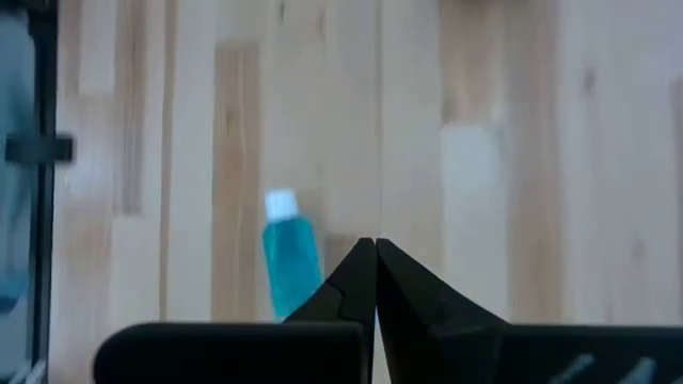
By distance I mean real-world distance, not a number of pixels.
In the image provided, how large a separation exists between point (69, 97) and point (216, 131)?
0.445 feet

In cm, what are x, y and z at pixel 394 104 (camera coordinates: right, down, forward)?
(3.9, -6.6, 25.7)

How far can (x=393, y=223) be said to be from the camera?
0.254 meters

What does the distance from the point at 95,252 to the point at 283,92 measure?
0.203 m

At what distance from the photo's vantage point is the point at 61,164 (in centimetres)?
28.8

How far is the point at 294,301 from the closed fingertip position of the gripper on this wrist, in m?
0.159

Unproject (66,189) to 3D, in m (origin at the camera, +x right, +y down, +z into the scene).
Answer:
(-0.231, -0.003, 0.288)

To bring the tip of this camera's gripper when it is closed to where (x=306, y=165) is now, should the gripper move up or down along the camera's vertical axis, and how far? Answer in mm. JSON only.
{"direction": "up", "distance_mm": 39}

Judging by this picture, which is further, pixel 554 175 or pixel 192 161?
pixel 192 161

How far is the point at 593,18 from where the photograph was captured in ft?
0.791

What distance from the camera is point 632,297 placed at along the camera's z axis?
0.232 metres

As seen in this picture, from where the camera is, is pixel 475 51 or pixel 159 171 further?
pixel 159 171

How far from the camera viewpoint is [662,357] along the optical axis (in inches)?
1.40

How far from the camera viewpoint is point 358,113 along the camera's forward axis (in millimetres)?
260

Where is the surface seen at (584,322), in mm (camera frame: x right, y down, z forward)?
(167, 89, 235)

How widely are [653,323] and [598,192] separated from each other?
0.308ft

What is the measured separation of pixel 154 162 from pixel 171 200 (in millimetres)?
34

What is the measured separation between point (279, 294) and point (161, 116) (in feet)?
0.562

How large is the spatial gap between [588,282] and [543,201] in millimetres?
63

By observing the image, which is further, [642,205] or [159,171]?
[159,171]

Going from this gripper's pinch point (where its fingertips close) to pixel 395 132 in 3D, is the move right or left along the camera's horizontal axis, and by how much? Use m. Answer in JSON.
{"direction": "right", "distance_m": 0.029}

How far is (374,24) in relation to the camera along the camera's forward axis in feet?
0.855

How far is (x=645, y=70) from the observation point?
236 millimetres

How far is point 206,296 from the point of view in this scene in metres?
0.270

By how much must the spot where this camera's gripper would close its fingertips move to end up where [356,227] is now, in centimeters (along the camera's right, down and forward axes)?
(0.1, 0.7, 14.8)
